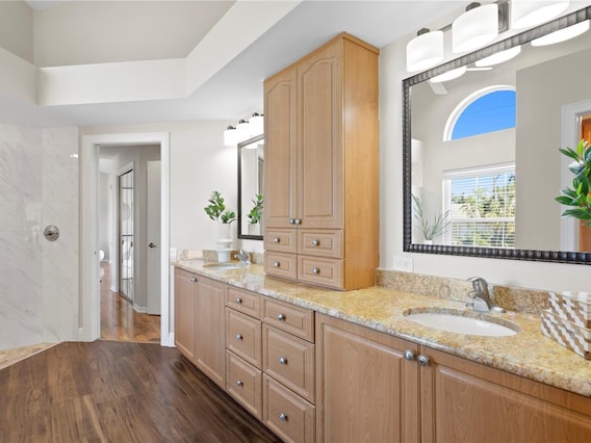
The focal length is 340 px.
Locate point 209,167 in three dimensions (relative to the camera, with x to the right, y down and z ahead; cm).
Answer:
(-87, -54, 350)

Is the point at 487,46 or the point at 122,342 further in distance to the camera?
the point at 122,342

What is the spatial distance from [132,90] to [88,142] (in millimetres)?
1130

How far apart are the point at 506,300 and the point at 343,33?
5.07 feet

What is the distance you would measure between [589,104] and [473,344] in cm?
100

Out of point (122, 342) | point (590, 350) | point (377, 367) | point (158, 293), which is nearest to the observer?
point (590, 350)

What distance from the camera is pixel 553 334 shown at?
1.11 m

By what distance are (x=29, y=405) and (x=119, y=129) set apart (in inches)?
101

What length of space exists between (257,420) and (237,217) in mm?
1806

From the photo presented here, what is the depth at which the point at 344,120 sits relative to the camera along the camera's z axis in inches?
73.5

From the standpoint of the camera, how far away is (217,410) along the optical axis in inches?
90.6

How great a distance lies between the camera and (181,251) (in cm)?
350

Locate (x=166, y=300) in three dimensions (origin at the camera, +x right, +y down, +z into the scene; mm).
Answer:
(-1304, 797, 3482)

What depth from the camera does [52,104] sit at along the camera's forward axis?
297cm

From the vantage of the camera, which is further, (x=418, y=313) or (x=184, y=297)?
(x=184, y=297)

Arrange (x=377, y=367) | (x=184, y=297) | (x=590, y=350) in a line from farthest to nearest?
1. (x=184, y=297)
2. (x=377, y=367)
3. (x=590, y=350)

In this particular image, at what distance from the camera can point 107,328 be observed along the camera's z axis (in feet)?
13.3

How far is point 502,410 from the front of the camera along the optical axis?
3.27 ft

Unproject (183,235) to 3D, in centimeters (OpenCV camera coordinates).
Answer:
(-115, 14, 351)

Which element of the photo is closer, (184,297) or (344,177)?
(344,177)

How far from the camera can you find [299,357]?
1738 millimetres

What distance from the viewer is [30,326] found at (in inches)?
140

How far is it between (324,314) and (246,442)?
998 millimetres
